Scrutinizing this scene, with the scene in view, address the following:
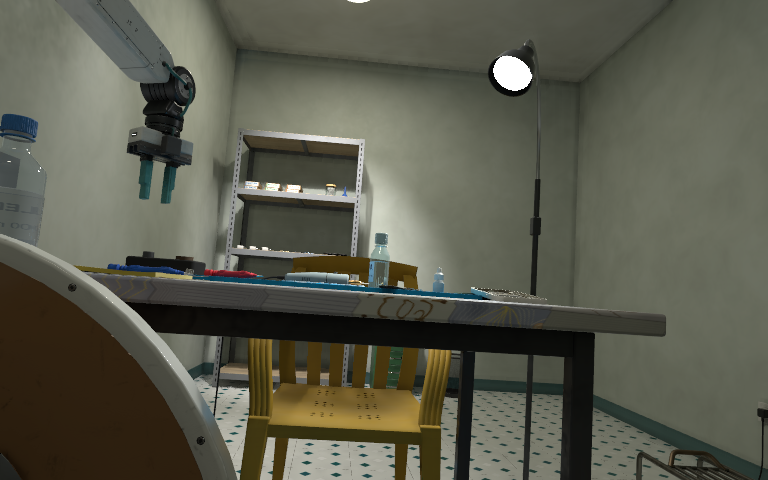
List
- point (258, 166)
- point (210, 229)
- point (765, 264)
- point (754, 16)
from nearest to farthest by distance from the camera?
point (765, 264), point (754, 16), point (210, 229), point (258, 166)

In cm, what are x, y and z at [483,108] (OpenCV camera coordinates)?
(82.9, -109.6, 418.0)

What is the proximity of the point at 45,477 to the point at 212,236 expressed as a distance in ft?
11.878

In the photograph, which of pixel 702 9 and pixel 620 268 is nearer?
pixel 702 9

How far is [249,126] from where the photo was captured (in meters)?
4.028

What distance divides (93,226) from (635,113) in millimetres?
3260

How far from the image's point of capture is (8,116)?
49.7 cm

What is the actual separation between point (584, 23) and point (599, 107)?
0.747 meters

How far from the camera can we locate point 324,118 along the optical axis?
4077mm

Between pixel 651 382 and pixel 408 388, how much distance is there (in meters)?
2.082

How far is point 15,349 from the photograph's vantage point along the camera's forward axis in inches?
13.89

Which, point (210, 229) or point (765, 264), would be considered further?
point (210, 229)

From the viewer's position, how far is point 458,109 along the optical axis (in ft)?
13.661

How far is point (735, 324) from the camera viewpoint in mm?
2361

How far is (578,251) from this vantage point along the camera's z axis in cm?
405.4

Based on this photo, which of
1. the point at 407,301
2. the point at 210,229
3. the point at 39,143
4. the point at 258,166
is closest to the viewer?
the point at 407,301

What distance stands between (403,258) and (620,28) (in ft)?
7.307

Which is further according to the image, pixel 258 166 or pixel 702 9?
pixel 258 166

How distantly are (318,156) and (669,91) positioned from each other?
2.469 meters

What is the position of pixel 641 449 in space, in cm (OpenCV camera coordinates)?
(134.0, 109.0, 261.1)

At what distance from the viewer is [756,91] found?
7.687ft

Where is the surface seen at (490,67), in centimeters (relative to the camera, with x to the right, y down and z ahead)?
(27.7, -44.9, 130.6)

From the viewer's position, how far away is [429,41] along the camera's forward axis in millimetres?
3750
